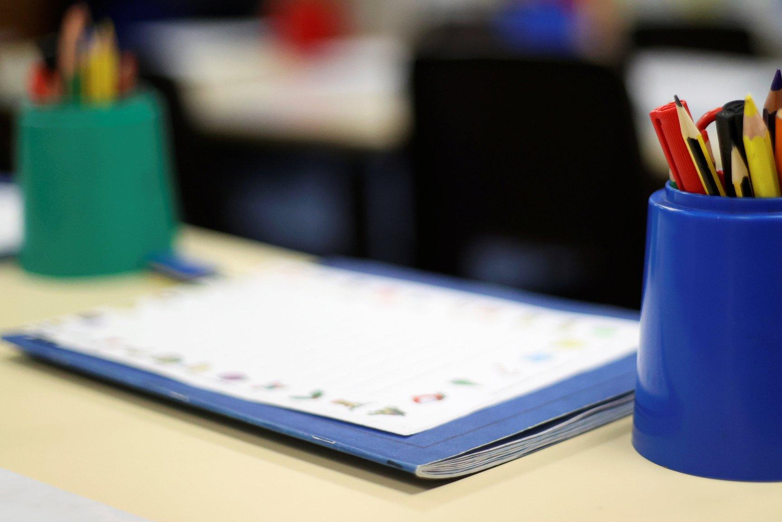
the blue pencil pot depth (from camera) (cm): 63.3
closest to lens, the surface at (x=9, y=391) or the surface at (x=666, y=428): surface at (x=666, y=428)
the yellow pencil @ (x=759, y=152) → the blue pencil pot @ (x=758, y=337) length (cm): 7.2
the red marker @ (x=676, y=147) observed depth (cm): 64.8
the yellow pencil @ (x=759, y=152) camera depth (cm): 62.9
the surface at (x=239, y=431) depth (from camera) (cm): 71.3
